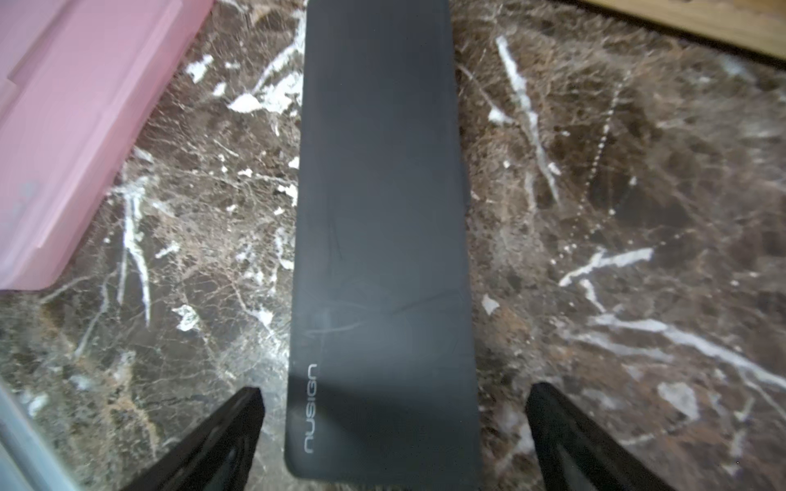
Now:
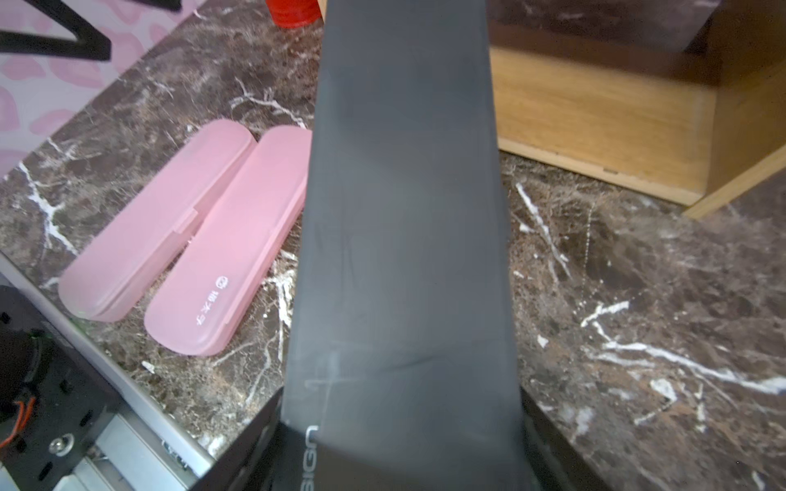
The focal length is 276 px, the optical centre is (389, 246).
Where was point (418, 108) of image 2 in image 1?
out of view
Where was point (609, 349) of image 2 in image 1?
[599, 325]
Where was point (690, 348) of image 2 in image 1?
[747, 337]
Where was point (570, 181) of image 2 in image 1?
[593, 32]
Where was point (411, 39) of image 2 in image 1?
out of view
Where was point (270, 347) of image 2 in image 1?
[110, 284]
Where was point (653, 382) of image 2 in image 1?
[664, 386]
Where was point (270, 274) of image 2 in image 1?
[118, 181]
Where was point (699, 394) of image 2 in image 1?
[743, 414]
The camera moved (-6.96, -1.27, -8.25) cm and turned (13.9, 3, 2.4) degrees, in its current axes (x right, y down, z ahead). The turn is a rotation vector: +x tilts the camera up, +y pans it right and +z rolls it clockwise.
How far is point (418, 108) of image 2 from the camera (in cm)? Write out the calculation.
Match in image 1: out of view, so can't triangulate
Estimated depth: about 10.8 cm
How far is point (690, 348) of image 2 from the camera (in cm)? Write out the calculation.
Match in image 1: (747, 337)
Lens distortion: small
Without the rotation = (747, 337) rotated by (-13.9, -3, -2.4) degrees = (751, 393)
Parallax in x = 751 - 690 = 61 px
Pixels from centre = 751 - 389 = 362 px
Depth = (focal length * move right - pixels from centre * move ahead) / parallax = (276 * (-6.96) - 362 * (-8.25)) / 61 = (-1920.96 - (-2986.5)) / 61 = 1065.54 / 61 = 17.5 cm
